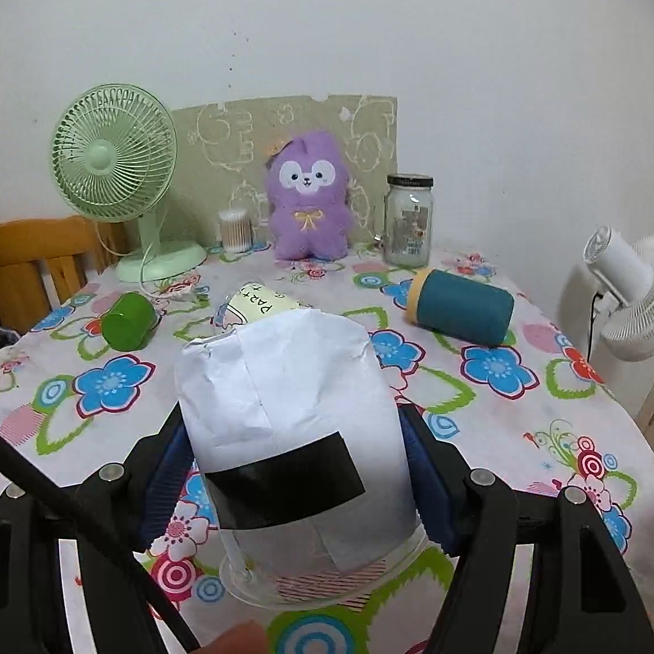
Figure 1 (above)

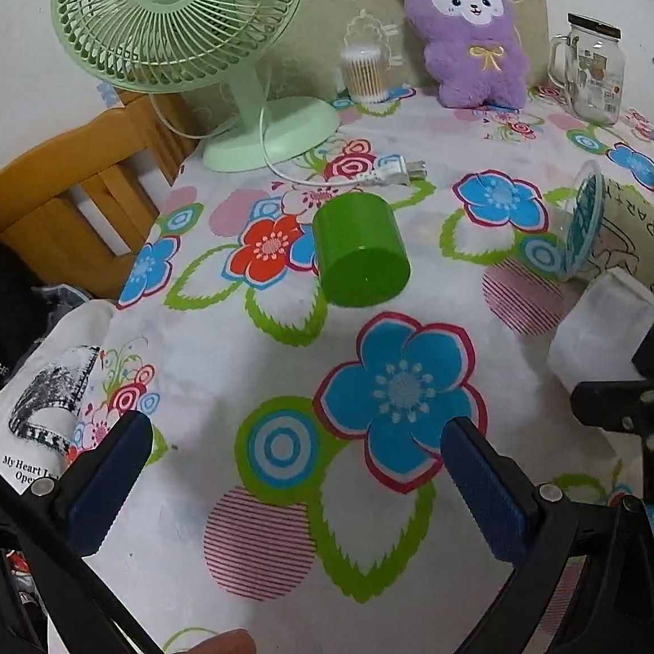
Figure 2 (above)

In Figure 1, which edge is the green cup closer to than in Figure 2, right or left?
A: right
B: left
B

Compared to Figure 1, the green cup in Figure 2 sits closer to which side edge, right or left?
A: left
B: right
B

